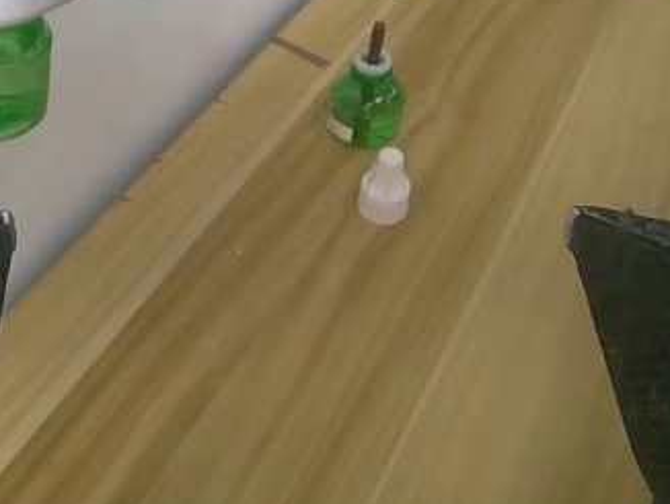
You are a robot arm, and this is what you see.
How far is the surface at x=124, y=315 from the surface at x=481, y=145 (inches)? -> The distance is about 9.3 inches.
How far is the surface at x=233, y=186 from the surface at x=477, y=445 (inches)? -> The distance is about 7.9 inches.
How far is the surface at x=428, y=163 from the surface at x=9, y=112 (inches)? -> The distance is about 12.9 inches.
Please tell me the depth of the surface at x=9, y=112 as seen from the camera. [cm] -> Maybe 19.3 centimeters.
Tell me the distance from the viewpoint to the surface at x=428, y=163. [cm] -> About 49.1 centimeters.
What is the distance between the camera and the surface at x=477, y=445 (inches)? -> Close to 15.0 inches.
